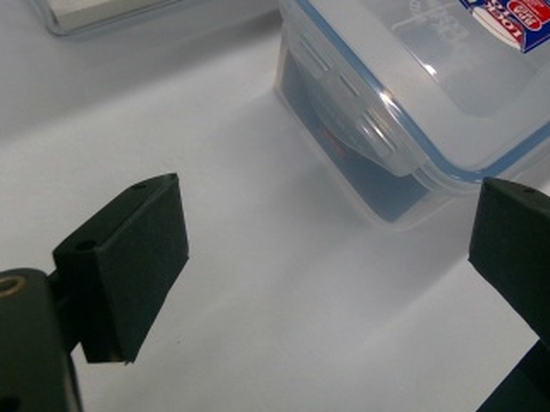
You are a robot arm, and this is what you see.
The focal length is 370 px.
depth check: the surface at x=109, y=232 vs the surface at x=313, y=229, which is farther surface at x=313, y=229
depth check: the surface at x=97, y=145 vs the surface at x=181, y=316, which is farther surface at x=97, y=145
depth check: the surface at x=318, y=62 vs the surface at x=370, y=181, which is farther surface at x=370, y=181
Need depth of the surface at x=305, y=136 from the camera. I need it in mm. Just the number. 205
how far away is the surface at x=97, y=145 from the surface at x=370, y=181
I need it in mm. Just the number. 134
